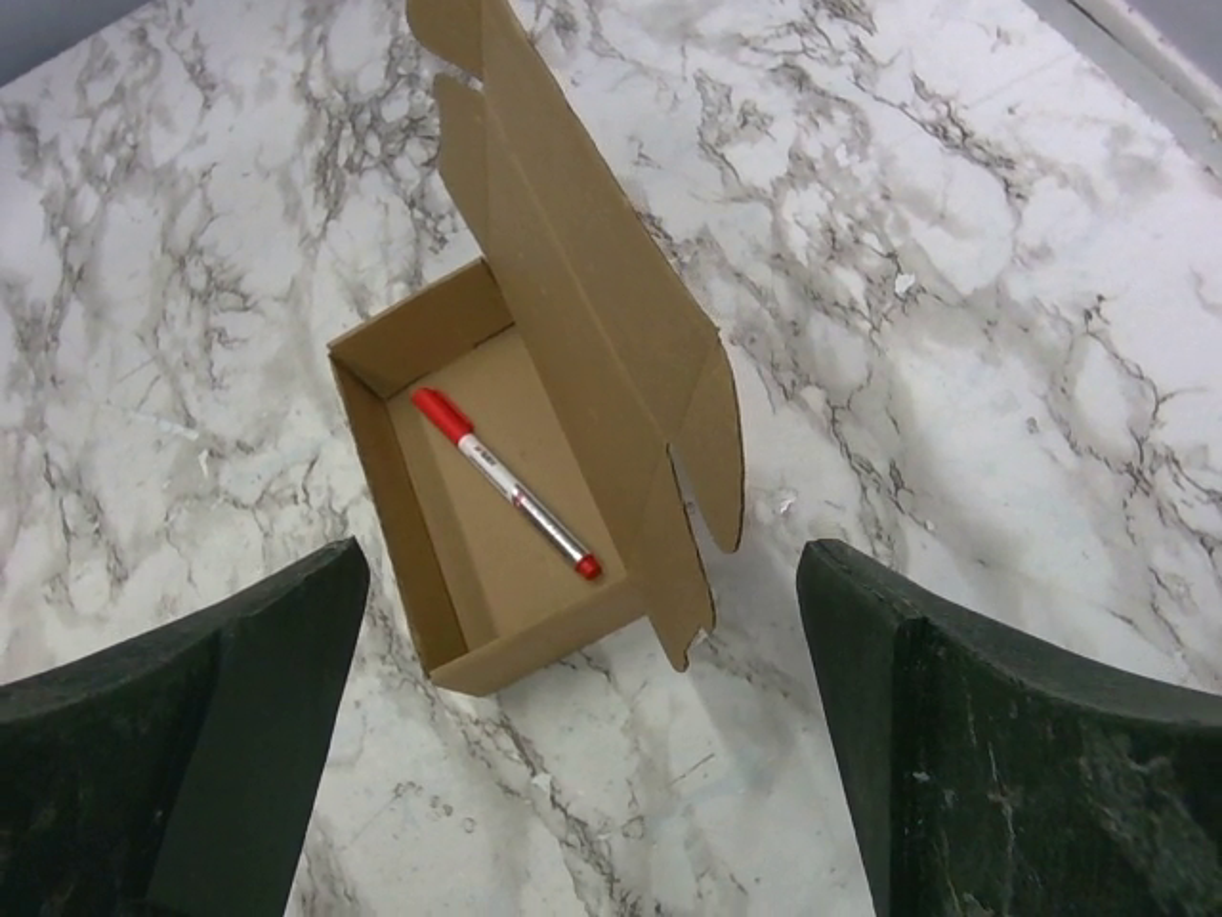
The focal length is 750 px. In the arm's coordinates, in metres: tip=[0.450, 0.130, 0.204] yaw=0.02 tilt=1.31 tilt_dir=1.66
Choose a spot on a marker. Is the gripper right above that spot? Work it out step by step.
Marker: at (434, 405)
Spot straight below the gripper: (672, 651)
Offset right in the image ≈ -0.129 m
Offset up in the image ≈ 0.142 m
Image right, in the arm's axes = (cos(yaw), sin(yaw)) = (cos(0.02), sin(0.02)) = (1.000, 0.020)
Image up, in the arm's axes = (-sin(yaw), cos(yaw)) = (-0.020, 1.000)
Move = offset right × image right + offset up × image up = -0.129 × (1.000, 0.020) + 0.142 × (-0.020, 1.000) = (-0.132, 0.139) m
New position = tip + move = (0.450, 0.130) + (-0.132, 0.139) = (0.318, 0.269) m
Length of the move = √((-0.132)² + 0.139²) = 0.192 m
Lined up (within 0.02 m)? 0.192 ≥ 0.02, so no
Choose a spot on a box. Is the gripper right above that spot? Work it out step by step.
Box: at (569, 342)
Spot straight below the gripper: (672, 651)
Offset right in the image ≈ -0.029 m
Offset up in the image ≈ 0.106 m
Image right, in the arm's axes = (cos(yaw), sin(yaw)) = (cos(0.02), sin(0.02)) = (1.000, 0.020)
Image up, in the arm's axes = (-sin(yaw), cos(yaw)) = (-0.020, 1.000)
Move = offset right × image right + offset up × image up = -0.029 × (1.000, 0.020) + 0.106 × (-0.020, 1.000) = (-0.031, 0.105) m
New position = tip + move = (0.450, 0.130) + (-0.031, 0.105) = (0.419, 0.235) m
Length of the move = √((-0.031)² + 0.105²) = 0.109 m
Lined up (within 0.02 m)? 0.109 ≥ 0.02, so no
